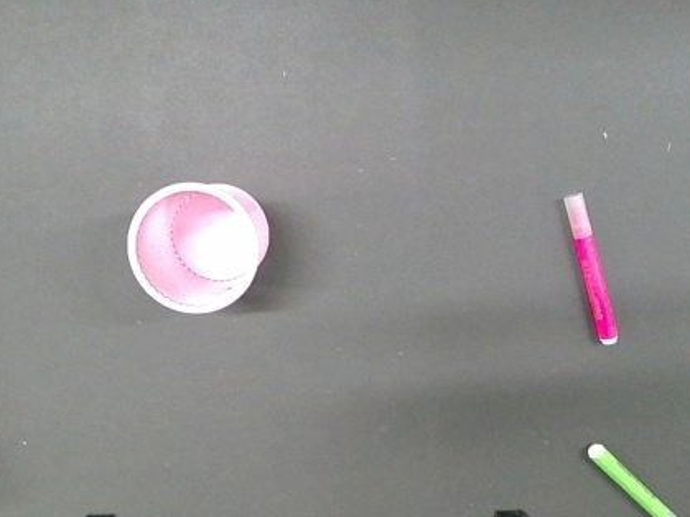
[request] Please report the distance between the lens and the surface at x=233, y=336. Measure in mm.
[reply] 548 mm
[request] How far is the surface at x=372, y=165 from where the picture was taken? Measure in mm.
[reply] 528 mm
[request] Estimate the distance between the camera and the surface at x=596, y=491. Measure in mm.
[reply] 570 mm
